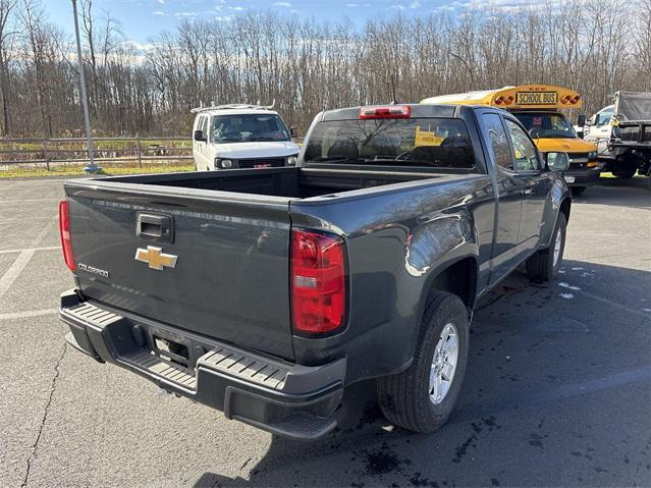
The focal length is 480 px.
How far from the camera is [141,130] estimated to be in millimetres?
45361

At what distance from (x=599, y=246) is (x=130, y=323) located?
7041 mm

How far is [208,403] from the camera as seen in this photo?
2161 mm

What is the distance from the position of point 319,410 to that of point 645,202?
12.2 meters

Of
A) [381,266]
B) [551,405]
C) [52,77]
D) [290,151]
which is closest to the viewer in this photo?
[381,266]

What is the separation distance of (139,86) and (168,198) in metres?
49.5

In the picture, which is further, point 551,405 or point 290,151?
point 290,151

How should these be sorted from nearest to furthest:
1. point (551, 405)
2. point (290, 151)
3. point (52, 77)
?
1. point (551, 405)
2. point (290, 151)
3. point (52, 77)

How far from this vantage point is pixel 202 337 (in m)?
2.34

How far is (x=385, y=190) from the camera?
2.34 metres

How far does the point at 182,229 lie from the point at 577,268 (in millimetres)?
5530

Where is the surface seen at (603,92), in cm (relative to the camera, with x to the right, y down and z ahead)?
(2131, -1163, 3642)

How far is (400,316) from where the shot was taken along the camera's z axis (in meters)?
2.33

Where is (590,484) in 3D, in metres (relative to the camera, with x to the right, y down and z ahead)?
(1.36, 1.23, 2.43)

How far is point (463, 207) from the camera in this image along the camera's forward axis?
2.99m

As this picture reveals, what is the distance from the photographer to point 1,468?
256cm

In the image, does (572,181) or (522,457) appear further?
(572,181)

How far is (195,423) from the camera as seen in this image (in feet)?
9.76

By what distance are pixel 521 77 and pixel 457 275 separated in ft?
128

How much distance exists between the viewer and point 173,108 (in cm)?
4345

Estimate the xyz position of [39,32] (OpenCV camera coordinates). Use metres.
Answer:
(-19.78, -14.64, 32.86)

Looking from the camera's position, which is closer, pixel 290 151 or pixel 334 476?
pixel 334 476

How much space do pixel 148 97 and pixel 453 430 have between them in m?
49.2
